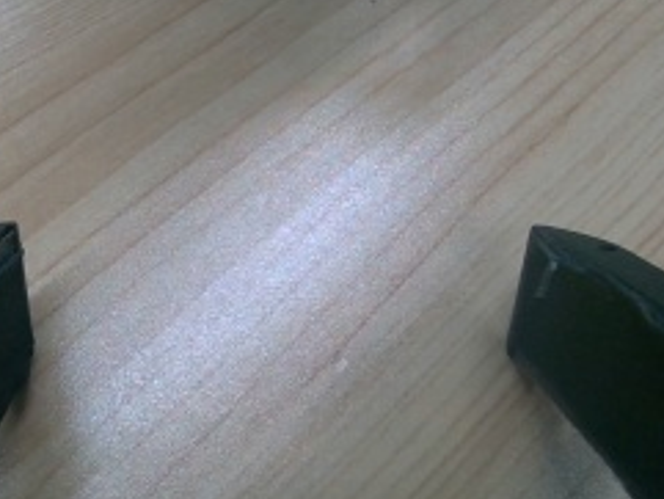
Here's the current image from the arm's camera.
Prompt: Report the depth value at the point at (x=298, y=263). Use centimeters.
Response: ~11 centimeters

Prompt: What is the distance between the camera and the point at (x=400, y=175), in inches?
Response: ~5 inches

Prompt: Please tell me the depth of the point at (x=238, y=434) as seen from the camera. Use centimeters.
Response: ~9 centimeters

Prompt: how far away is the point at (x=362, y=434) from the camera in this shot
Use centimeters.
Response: ~10 centimeters

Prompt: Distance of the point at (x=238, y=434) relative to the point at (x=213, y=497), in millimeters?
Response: ~10 millimeters

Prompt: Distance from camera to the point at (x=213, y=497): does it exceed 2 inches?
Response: yes

